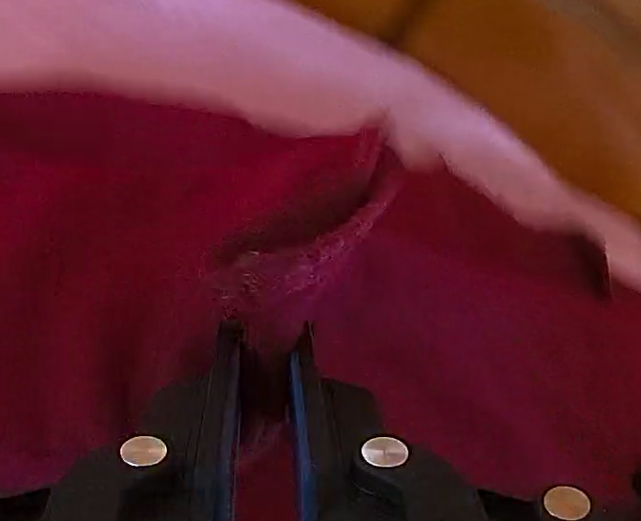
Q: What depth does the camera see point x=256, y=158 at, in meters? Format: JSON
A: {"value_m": 0.234}
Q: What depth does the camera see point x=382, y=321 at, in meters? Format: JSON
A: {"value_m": 0.230}
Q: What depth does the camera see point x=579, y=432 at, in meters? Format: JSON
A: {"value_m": 0.255}
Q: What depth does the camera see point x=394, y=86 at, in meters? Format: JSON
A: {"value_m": 0.395}
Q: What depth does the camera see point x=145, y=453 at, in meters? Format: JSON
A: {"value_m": 0.076}
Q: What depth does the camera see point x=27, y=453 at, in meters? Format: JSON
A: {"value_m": 0.136}
